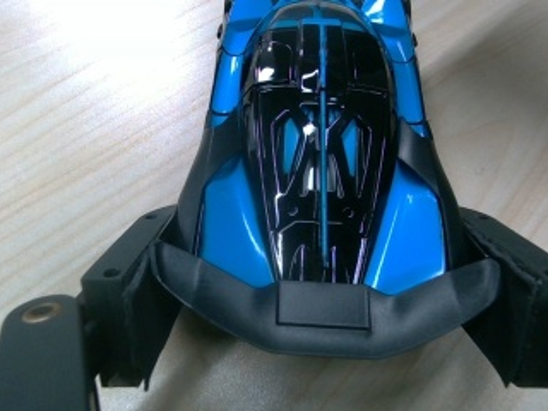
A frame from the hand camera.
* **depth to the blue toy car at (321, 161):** 0.079 metres
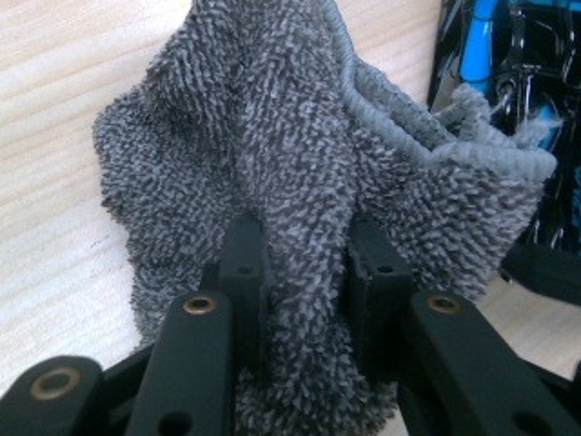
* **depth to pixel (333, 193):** 0.080 metres
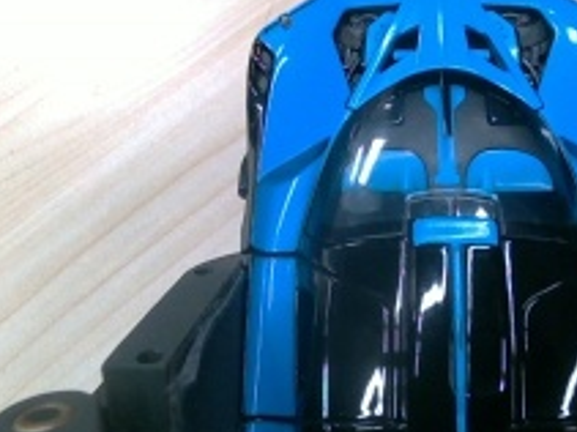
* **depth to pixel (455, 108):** 0.086 metres
